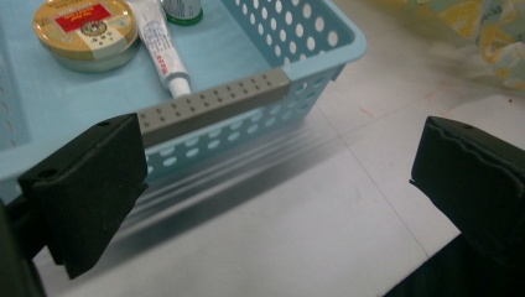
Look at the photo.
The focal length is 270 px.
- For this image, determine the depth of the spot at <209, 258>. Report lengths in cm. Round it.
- 16 cm
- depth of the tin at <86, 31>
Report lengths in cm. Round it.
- 20 cm
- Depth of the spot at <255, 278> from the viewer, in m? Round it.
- 0.16 m
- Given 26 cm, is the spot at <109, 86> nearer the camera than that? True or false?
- true
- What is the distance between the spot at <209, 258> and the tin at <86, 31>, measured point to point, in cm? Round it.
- 19 cm
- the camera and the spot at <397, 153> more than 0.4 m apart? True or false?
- false
